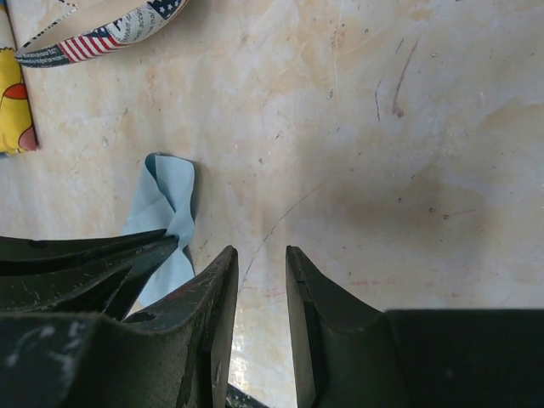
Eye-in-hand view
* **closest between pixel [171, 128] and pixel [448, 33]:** pixel [448, 33]
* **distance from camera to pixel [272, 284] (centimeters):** 19
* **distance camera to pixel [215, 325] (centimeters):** 8
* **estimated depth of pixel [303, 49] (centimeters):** 15
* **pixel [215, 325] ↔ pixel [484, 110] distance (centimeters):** 11
